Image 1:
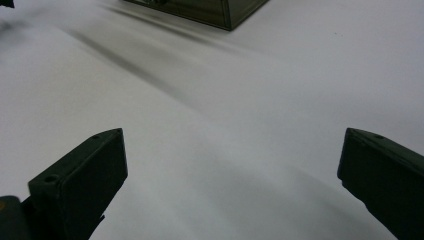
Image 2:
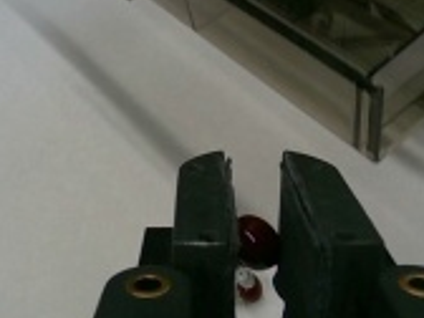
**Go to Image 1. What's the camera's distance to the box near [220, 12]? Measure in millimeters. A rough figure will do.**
213 mm

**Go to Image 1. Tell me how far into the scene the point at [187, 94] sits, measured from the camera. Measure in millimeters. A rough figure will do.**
179 mm

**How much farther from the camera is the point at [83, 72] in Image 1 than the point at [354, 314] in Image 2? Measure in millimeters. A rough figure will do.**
158 mm

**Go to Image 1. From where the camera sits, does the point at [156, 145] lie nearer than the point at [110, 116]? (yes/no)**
yes

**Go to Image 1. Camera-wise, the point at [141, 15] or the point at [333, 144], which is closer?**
the point at [333, 144]

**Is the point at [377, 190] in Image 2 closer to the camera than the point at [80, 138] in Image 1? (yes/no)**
no

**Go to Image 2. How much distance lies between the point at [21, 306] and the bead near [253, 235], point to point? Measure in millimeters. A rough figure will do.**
148 mm

